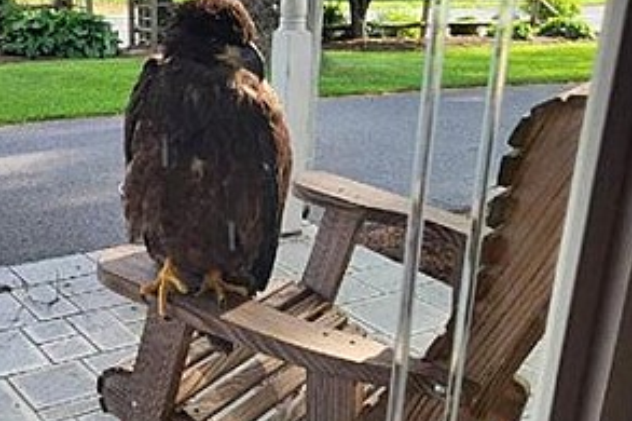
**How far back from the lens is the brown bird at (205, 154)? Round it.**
2.1 m.

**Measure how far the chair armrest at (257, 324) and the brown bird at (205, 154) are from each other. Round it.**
0.4 m.

